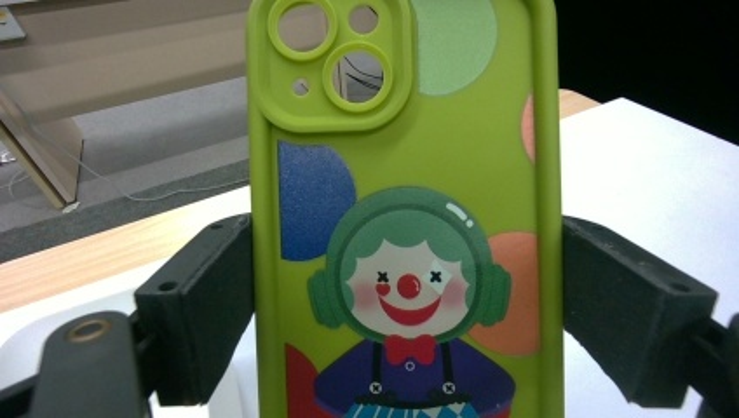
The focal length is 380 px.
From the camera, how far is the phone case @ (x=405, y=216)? 8.4 cm
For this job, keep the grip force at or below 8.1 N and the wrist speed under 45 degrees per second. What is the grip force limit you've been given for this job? The grip force limit is 8.1 N.
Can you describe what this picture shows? A green phone case with a cartoon clown and colourful dots on it is held upright between two black gripper fingers, above a white surface with a wood-coloured edge.
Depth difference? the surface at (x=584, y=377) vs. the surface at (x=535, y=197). 17.8 cm
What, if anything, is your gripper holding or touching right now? My gripper is holding a green phone case with a clown printed on it.
